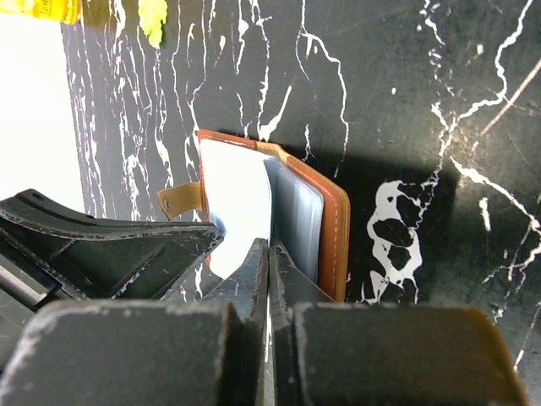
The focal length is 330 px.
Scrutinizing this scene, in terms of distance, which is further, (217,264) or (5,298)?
(217,264)

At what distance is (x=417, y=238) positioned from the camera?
0.422 ft

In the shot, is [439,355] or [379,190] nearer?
[439,355]

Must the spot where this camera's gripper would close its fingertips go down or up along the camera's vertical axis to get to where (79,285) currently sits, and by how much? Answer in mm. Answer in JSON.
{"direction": "down", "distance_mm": 24}

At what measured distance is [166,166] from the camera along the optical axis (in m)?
0.285

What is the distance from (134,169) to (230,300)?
0.303 m

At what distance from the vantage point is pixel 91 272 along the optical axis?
0.190 m

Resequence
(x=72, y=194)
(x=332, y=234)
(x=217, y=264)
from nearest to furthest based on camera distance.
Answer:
1. (x=332, y=234)
2. (x=217, y=264)
3. (x=72, y=194)

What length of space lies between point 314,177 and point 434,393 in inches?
4.40

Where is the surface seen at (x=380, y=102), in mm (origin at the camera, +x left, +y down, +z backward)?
(-42, -41, -130)

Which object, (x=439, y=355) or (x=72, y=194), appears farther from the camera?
(x=72, y=194)

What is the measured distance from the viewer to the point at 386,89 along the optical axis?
0.127 meters

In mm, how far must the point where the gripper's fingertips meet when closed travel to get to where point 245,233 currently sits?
50

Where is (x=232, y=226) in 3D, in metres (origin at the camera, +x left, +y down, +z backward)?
(0.026, 0.012, -0.209)

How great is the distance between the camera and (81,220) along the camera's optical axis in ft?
0.638

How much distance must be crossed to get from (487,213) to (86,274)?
199 millimetres

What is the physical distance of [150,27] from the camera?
258 millimetres

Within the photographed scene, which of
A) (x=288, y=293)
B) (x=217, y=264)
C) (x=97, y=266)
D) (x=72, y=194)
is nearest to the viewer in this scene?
(x=288, y=293)

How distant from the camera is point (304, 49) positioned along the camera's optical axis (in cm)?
15.3

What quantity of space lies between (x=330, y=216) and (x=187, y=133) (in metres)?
0.157

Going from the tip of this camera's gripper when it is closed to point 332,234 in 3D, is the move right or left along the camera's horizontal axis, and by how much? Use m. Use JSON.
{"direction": "right", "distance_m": 0.025}

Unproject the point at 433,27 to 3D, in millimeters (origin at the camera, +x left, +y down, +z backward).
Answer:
(-54, -60, -111)

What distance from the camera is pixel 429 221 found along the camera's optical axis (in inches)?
4.87

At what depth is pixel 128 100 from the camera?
32.2cm

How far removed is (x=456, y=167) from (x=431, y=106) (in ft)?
0.075

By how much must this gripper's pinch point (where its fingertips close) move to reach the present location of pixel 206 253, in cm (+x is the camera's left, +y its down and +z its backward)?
(4.2, 1.1, -6.6)

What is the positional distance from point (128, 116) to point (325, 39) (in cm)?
25.5
